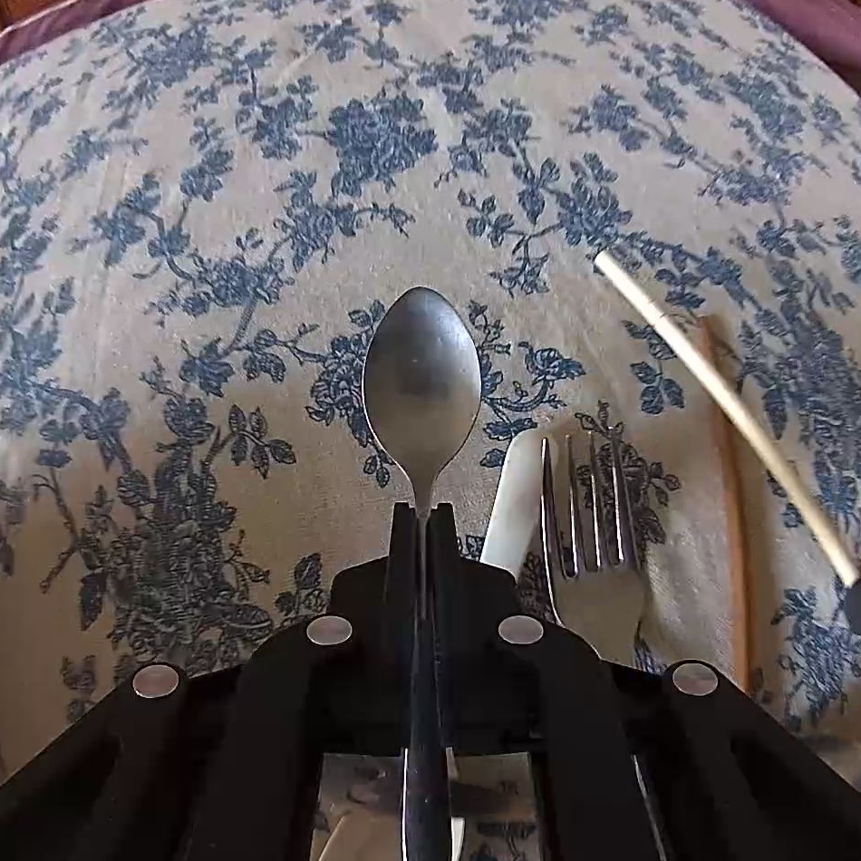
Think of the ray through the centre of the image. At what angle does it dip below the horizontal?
roughly 67 deg
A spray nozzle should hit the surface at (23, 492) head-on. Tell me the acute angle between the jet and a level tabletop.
roughly 90 deg
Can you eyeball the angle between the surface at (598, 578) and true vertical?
roughly 88 deg
